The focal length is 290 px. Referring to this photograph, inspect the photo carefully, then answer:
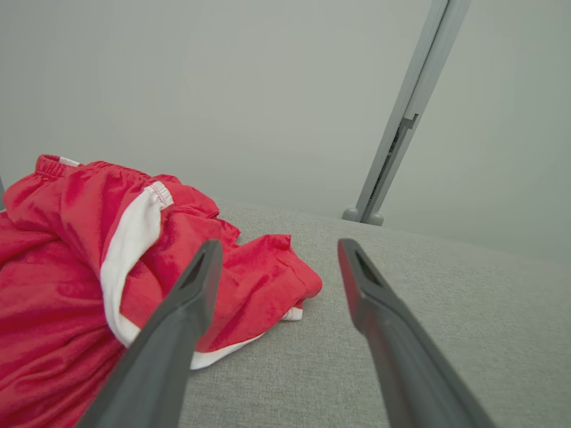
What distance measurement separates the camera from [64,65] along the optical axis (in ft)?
2.00

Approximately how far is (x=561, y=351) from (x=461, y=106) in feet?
1.80

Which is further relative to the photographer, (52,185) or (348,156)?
(348,156)

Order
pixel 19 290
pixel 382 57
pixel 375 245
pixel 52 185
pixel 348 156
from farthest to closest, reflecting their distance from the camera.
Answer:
1. pixel 348 156
2. pixel 382 57
3. pixel 375 245
4. pixel 52 185
5. pixel 19 290

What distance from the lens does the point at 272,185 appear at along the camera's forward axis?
757 millimetres

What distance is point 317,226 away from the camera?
0.40m

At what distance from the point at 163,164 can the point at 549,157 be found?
0.96 metres

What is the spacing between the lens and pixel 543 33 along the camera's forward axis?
22.53 inches

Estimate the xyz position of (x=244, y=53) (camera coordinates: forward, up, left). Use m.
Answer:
(0.600, 0.334, 0.085)

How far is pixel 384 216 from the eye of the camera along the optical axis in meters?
0.80

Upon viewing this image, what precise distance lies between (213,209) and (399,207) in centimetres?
60.1

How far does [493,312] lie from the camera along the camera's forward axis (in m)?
0.31

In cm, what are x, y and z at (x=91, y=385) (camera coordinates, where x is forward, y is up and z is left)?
(16.6, -9.8, 11.1)

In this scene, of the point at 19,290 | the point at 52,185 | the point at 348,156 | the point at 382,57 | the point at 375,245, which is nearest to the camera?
the point at 19,290

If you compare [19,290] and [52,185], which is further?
[52,185]

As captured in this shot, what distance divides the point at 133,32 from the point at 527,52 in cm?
82.2

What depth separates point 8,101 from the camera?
0.65 m

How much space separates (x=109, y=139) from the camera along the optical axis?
2.279 feet

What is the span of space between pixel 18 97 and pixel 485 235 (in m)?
1.24

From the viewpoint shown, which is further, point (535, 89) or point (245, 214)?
point (535, 89)

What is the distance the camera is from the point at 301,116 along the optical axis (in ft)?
2.19

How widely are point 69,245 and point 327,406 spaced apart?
0.21 m

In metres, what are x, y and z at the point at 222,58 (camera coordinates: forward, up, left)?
(0.606, 0.326, 0.132)
